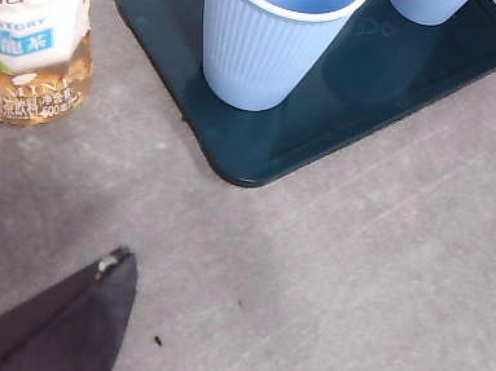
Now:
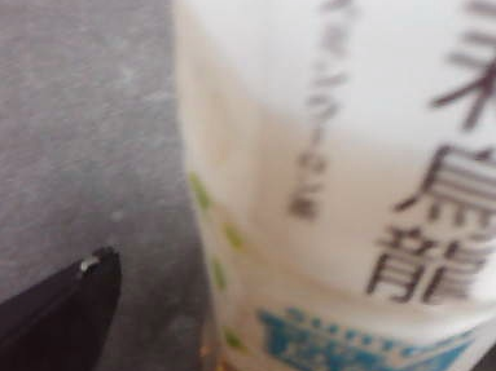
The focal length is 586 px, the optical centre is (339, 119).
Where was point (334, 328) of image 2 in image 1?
out of view
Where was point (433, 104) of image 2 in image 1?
out of view
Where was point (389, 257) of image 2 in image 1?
out of view
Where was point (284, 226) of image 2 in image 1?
out of view
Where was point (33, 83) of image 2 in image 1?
out of view
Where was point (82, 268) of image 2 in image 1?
on the gripper
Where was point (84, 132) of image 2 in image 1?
out of view
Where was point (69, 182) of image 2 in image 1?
out of view
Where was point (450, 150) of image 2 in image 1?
out of view
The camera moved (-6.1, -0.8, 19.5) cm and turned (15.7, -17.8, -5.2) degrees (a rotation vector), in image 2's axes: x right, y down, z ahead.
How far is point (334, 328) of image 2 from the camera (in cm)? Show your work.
Match in image 1: out of view, so can't triangulate
Depth ~ 8.3 cm
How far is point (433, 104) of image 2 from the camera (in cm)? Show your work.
Match in image 1: out of view, so can't triangulate
Depth ~ 5.1 cm
